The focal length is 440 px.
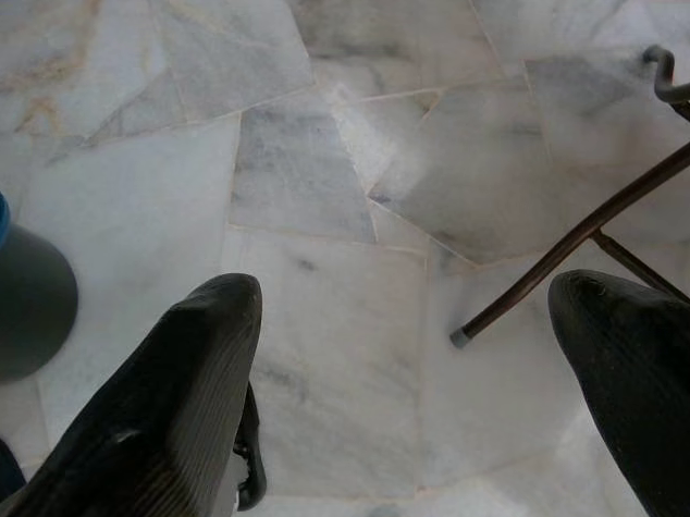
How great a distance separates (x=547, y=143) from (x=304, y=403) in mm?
621

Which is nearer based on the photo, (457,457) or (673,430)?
(673,430)

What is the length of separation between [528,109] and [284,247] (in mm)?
510

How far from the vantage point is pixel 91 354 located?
67.2 centimetres

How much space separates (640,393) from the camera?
0.227 feet

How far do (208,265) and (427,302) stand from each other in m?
0.36

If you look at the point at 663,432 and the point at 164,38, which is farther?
the point at 164,38

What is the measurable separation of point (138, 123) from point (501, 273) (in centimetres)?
65.6

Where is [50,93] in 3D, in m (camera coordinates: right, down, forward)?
(-0.487, -0.274, 0.716)

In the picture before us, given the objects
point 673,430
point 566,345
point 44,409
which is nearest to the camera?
point 673,430

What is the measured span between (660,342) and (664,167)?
0.58 m

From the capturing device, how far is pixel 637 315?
0.232 feet

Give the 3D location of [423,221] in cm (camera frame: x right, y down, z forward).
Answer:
(13.1, -6.2, 73.7)

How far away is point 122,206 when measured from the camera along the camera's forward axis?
69.9cm

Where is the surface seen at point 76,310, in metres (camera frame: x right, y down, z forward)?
(-0.407, 0.079, 0.660)

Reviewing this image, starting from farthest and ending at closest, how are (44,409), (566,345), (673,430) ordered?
(44,409) → (566,345) → (673,430)

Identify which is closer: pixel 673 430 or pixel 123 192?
pixel 673 430

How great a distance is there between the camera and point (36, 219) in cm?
68.7

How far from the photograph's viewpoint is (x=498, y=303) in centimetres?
63.4

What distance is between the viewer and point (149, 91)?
727 millimetres

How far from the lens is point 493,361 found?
2.395 ft

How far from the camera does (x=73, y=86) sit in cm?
72.0

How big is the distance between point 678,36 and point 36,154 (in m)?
1.18
